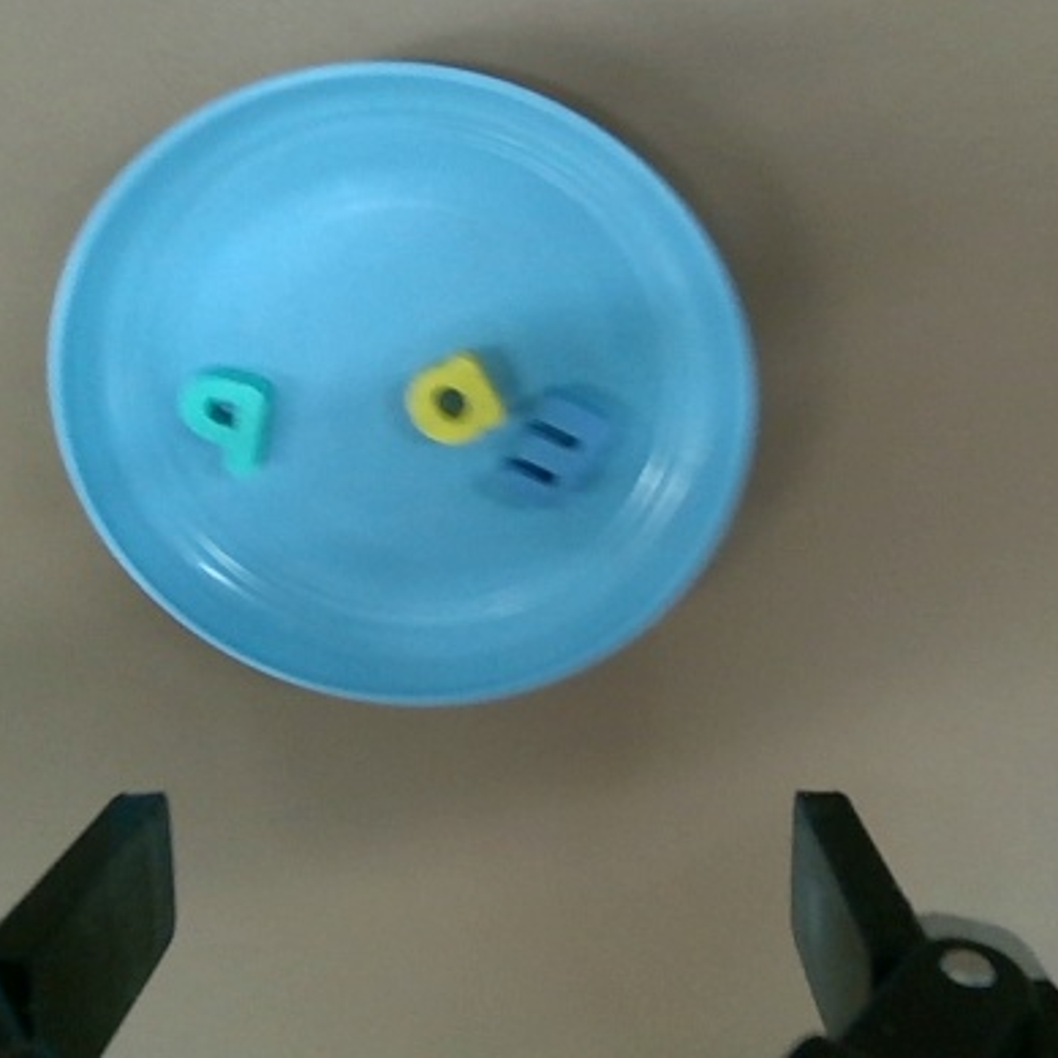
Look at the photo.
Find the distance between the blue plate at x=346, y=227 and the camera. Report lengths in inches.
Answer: 12in from the camera.
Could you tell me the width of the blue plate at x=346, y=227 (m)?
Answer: About 0.20m across.
